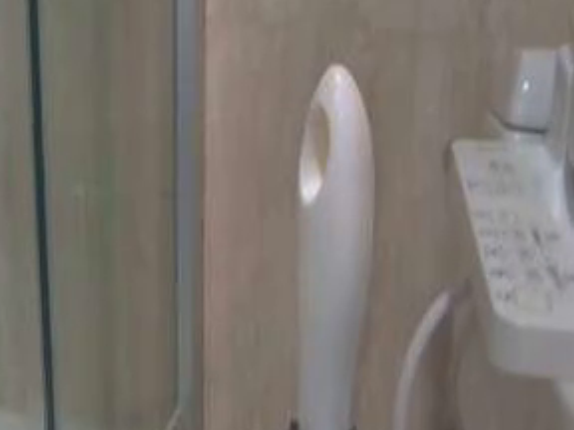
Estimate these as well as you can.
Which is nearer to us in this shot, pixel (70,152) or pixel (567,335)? pixel (567,335)
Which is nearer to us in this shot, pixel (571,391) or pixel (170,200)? pixel (571,391)
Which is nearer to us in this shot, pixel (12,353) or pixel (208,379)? pixel (12,353)
